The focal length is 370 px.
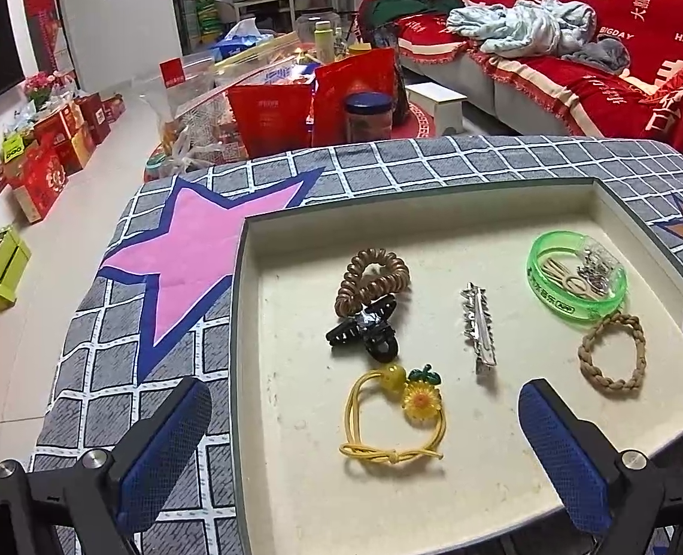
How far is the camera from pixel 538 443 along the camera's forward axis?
0.09 metres

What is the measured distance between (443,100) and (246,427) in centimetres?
164.7

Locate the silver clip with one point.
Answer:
(477, 330)

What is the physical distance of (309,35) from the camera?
94.7 cm

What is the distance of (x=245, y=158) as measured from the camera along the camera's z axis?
692mm

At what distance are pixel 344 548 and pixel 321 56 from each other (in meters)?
1.09

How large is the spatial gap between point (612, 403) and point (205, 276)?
0.27 meters

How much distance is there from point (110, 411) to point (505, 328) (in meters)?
0.24

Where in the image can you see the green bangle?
(574,281)

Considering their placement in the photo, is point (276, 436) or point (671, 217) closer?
point (276, 436)

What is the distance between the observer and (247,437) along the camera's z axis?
0.497 ft

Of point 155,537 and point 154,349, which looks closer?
point 155,537

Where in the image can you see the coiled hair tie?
(370, 278)

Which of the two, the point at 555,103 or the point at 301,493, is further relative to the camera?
the point at 555,103

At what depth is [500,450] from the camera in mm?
150

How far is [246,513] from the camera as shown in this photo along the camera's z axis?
4.53 inches

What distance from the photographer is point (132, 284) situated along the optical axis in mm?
255

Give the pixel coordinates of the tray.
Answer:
(420, 534)

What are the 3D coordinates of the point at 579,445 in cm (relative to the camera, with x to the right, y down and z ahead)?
(5.5, 4.0, 6.7)

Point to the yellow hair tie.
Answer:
[390,425]

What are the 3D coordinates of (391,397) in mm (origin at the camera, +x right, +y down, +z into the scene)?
(25, 60, 177)

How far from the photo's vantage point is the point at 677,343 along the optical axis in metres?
0.17
